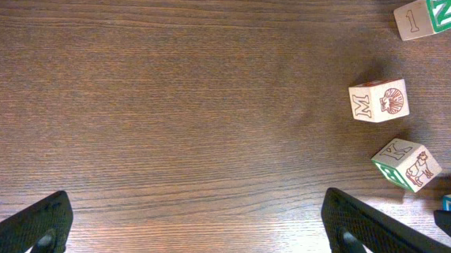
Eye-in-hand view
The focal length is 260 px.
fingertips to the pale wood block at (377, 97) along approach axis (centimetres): 12
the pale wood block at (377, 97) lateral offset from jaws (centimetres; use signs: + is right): 15
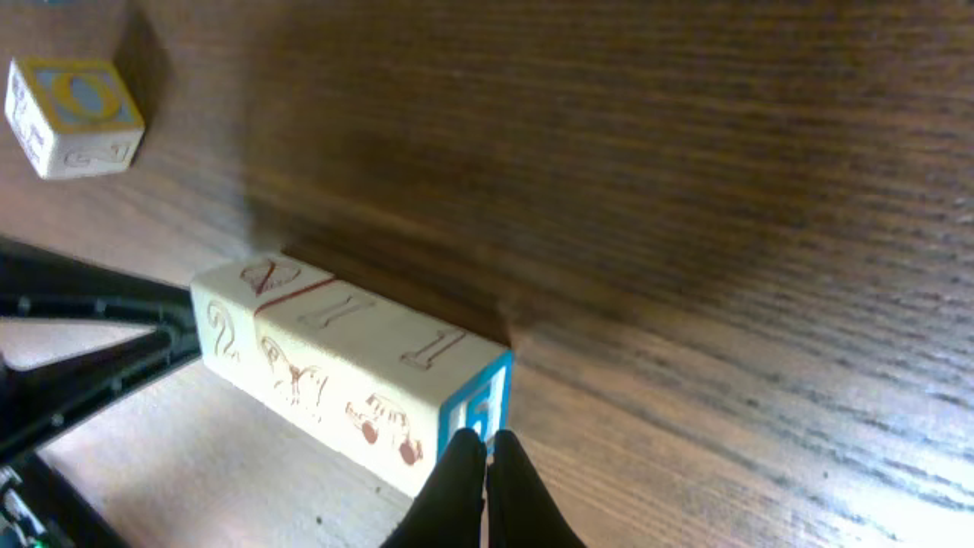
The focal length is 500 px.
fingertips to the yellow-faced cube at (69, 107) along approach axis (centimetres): 11
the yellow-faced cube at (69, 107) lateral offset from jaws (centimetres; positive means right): -15
